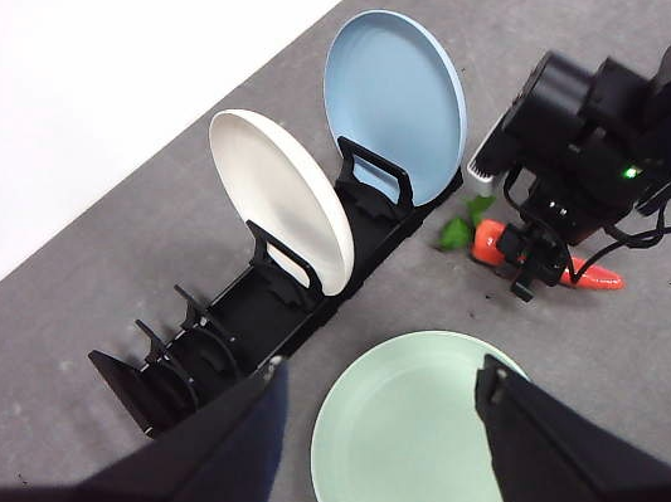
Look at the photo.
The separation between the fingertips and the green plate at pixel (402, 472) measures 389 mm.
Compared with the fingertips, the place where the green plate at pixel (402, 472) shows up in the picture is lower.
